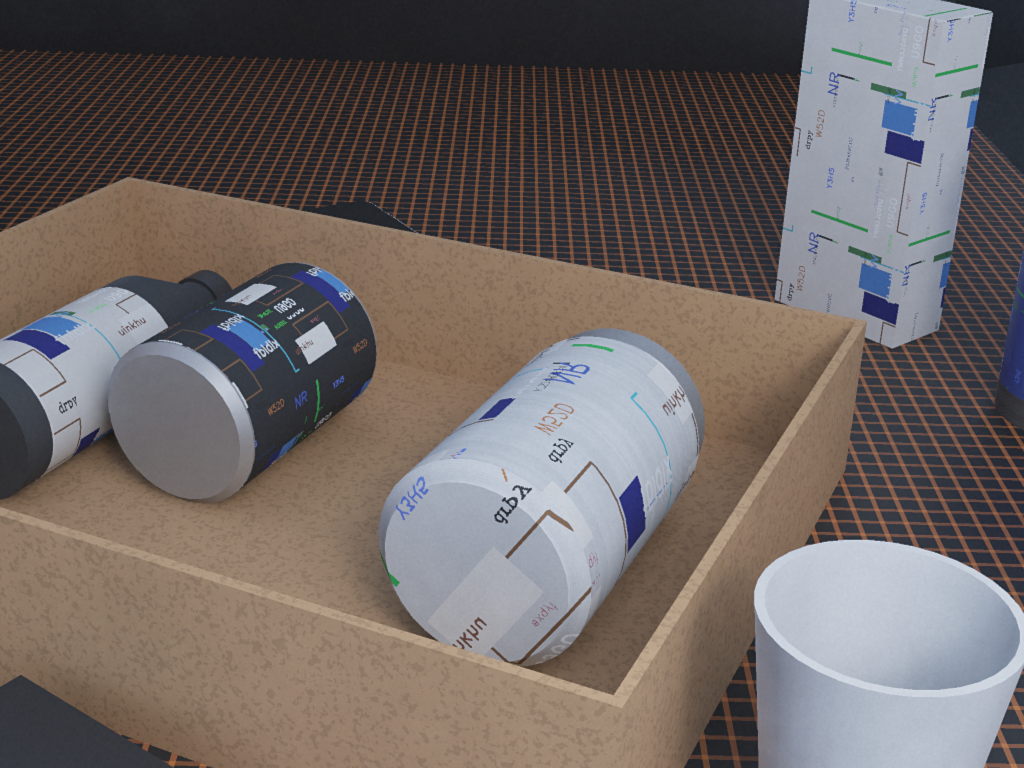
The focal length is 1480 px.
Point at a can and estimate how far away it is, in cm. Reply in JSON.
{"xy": [241, 381], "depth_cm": 60.3}
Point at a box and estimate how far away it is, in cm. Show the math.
Pixel: (880, 160)
Edges: (792, 153), (963, 182)
Span in pixels = √((963 - 792)² + (182 - 153)²) = 173 px
Physical span ≈ 9.3 cm
Distance = focal length × physical span / span in pixels = 1480 × 9.3 / 173 = 79.6 cm
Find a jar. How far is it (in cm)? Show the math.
Pixel: (543, 496)
Edges: (471, 415), (625, 569)
Span in pixels = √((625 - 471)² + (569 - 415)²) = 218 px
Physical span ≈ 7.9 cm
Distance = focal length × physical span / span in pixels = 1480 × 7.9 / 218 = 53.6 cm
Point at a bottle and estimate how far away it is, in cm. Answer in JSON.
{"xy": [79, 368], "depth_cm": 63.8}
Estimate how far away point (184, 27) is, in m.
1.332
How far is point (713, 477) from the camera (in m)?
0.668
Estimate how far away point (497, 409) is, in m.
0.546
